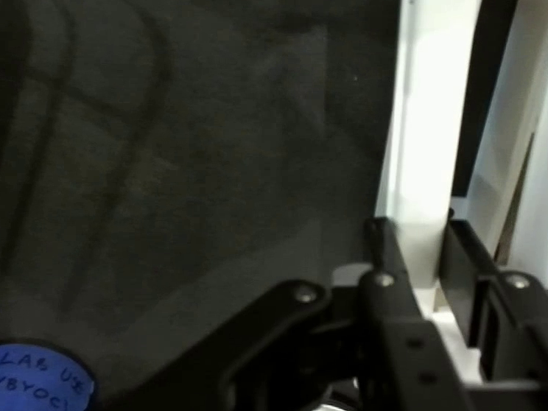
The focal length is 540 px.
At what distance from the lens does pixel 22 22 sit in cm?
19.8

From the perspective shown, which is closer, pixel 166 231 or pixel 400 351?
pixel 400 351

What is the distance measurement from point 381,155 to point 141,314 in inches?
5.35

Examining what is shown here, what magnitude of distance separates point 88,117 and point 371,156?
0.112 meters

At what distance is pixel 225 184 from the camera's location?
8.95 inches

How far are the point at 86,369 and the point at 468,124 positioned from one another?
0.701 ft

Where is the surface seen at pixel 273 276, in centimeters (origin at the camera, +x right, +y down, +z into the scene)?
(0.0, 3.3, 25.1)

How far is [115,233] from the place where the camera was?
241 mm

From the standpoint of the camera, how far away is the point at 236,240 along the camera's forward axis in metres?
0.241

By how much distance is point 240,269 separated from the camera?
249 mm

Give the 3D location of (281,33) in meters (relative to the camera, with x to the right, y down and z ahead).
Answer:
(0.003, -0.062, 0.196)

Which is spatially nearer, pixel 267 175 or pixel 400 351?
pixel 400 351

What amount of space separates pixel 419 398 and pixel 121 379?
234 mm

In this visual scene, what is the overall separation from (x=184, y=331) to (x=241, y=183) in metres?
0.087

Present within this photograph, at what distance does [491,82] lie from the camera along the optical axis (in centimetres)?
20.2

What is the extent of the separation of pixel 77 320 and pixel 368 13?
0.625ft

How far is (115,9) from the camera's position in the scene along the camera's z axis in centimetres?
19.4

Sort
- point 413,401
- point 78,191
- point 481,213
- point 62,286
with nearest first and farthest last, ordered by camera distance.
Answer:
point 413,401, point 481,213, point 78,191, point 62,286

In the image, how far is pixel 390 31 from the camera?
194mm

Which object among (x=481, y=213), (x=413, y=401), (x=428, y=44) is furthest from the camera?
(x=481, y=213)

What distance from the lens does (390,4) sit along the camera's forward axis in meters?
0.189

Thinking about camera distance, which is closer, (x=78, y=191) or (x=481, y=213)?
(x=481, y=213)

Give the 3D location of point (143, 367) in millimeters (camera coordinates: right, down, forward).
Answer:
(-65, 82, 280)
